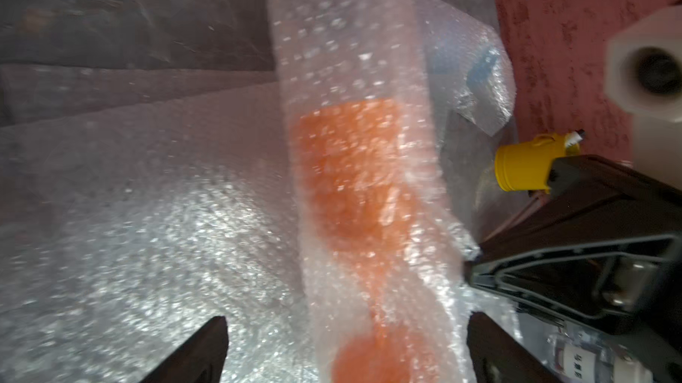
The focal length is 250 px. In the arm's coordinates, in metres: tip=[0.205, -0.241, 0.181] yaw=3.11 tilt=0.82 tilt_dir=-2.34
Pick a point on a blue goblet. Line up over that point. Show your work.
Blue goblet: pixel (482, 66)
Going straight down, the gripper lands at: (241, 258)
Gap right in the picture ~ 0.332 m
Gap up in the picture ~ 0.251 m
Picture right, in the arm's axes = (cos(yaw), sin(yaw)) = (cos(3.11), sin(3.11)) = (-1.000, 0.032)
Picture up, in the arm's axes = (-sin(yaw), cos(yaw)) = (-0.032, -1.000)
Move = gap right * picture right + gap up * picture up = 0.332 * (-1.000, 0.032) + 0.251 * (-0.032, -1.000) = (-0.340, -0.240) m
Target = tip + move = (0.205, -0.241) + (-0.340, -0.240) = (-0.135, -0.481) m
Length of the move = sqrt((-0.340)**2 + (-0.240)**2) = 0.416 m
Already lined up (within 0.02 m)? 0.416 >= 0.02, so no
